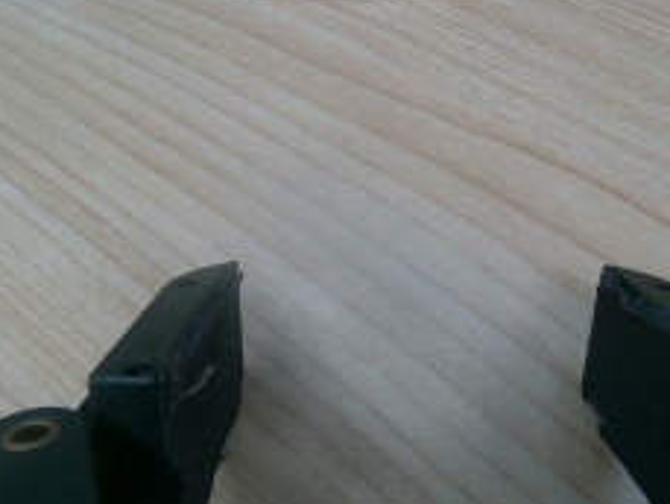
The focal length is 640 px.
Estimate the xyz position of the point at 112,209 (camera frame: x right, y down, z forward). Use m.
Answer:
(-0.045, -0.008, 0.131)

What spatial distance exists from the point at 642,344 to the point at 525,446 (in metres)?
0.034

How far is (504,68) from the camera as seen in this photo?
0.149 meters

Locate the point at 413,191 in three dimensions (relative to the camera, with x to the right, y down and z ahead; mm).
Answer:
(16, -12, 131)

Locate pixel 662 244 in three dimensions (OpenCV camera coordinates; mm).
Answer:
(64, -1, 123)

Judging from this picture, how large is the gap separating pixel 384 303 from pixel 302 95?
56mm

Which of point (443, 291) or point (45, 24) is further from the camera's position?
point (45, 24)

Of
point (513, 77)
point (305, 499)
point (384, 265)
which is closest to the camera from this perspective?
point (305, 499)

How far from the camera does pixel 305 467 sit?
10.2cm

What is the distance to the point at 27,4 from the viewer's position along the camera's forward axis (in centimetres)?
16.6

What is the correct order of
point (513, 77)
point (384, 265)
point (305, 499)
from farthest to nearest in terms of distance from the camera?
point (513, 77) > point (384, 265) > point (305, 499)

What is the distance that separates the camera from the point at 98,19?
0.531ft

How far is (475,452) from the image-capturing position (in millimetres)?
102

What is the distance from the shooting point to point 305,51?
15.4 cm

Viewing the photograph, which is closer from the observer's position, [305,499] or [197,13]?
[305,499]

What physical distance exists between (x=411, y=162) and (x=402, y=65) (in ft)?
0.095

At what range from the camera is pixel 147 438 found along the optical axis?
0.066 metres

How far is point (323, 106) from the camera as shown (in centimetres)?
14.4

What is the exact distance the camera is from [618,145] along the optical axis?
13.6 cm

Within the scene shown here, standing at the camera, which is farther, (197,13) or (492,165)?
(197,13)

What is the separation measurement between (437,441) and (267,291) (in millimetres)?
41

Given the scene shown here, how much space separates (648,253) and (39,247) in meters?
0.119

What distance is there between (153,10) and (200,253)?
0.074 meters
